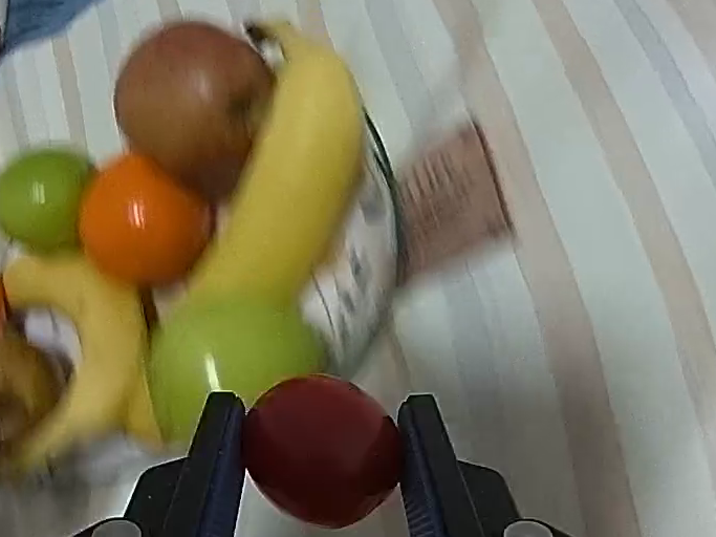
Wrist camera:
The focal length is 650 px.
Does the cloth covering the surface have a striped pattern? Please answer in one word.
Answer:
Yes
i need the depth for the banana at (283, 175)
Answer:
216 mm.
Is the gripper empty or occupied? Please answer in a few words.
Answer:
Occupied, holding a round object
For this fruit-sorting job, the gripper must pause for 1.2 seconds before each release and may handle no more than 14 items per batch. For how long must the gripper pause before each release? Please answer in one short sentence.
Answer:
The gripper must pause for 1.2 seconds before each release.
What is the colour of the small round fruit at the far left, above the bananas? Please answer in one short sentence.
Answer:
The small round fruit is green.
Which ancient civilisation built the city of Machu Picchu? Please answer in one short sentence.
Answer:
Machu Picchu was built by the Inca civilisation.
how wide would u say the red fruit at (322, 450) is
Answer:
29 mm.
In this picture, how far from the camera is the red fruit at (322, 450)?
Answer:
118 mm.
